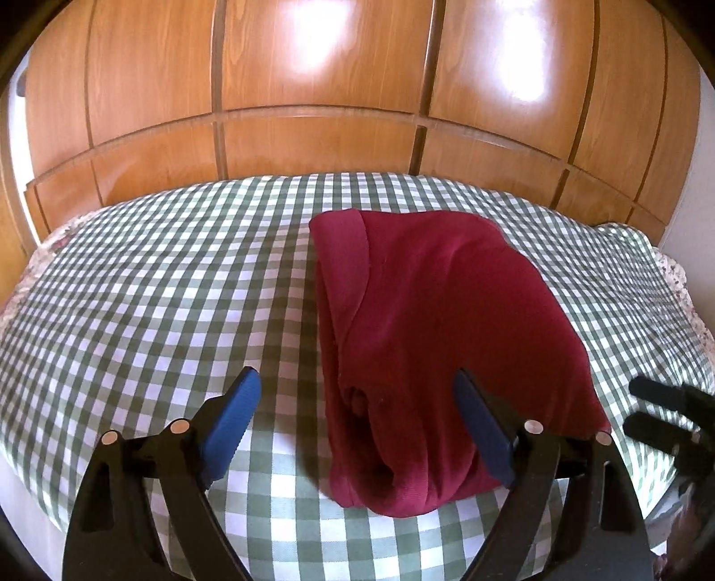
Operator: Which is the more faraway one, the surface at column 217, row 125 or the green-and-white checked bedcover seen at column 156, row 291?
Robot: The surface at column 217, row 125 lies farther out.
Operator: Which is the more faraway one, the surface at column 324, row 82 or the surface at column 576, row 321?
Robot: The surface at column 324, row 82 lies farther out.
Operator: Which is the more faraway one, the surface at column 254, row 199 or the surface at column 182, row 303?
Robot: The surface at column 254, row 199 lies farther out.
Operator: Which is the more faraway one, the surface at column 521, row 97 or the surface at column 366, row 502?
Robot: The surface at column 521, row 97 lies farther out.
